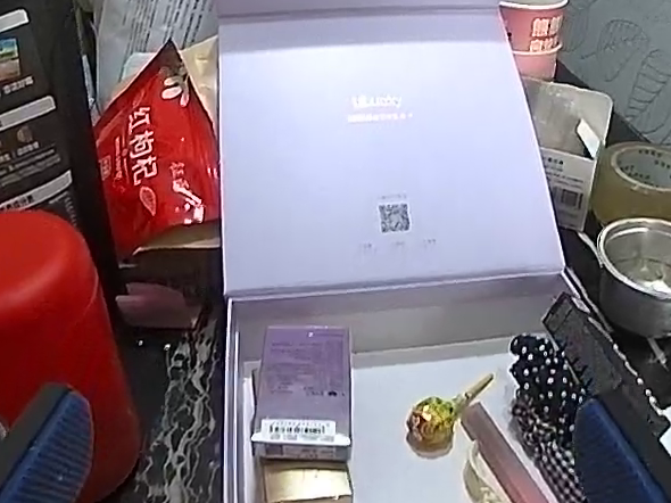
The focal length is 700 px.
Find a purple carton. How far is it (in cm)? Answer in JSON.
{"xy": [306, 363], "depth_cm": 37.9}
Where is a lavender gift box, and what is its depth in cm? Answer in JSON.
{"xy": [382, 167], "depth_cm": 46.5}
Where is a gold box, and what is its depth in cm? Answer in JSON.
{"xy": [306, 496], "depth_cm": 32.0}
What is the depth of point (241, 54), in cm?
50.1
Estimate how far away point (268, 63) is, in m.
0.50
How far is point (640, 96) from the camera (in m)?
0.78
